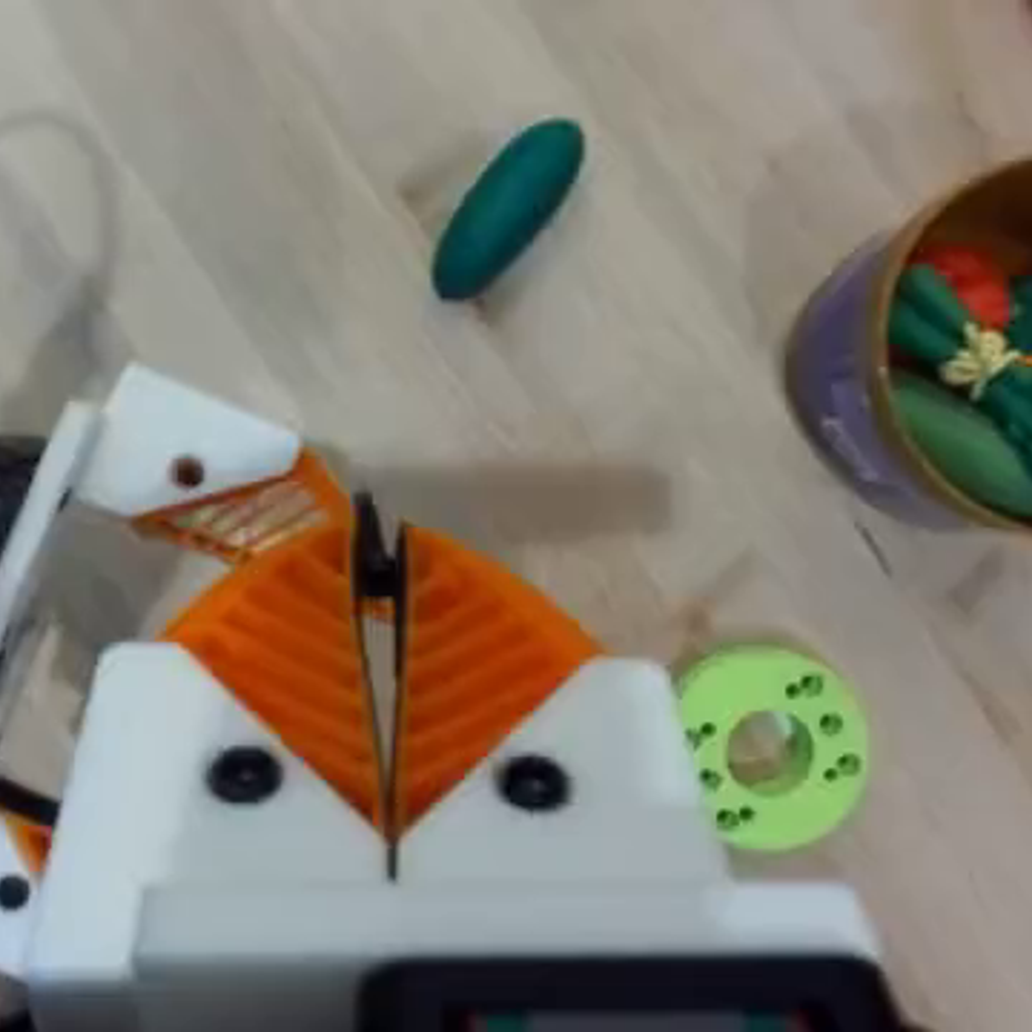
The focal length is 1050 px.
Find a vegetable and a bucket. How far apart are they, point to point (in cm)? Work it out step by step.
Vegetable: pixel (508, 210), depth ≈ 43.6 cm
Bucket: pixel (1024, 328), depth ≈ 40.6 cm
Offset in the image plane ≈ 20.3 cm
Depth offset = 43.6 − 40.6 = 3.0 cm
Straight-line distance = √(offset in the image plane² + depth offset²) = √(20.3² + 3.0²) = 20.5 cm
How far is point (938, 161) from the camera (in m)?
0.468
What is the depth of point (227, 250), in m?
0.466
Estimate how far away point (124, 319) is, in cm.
46.6
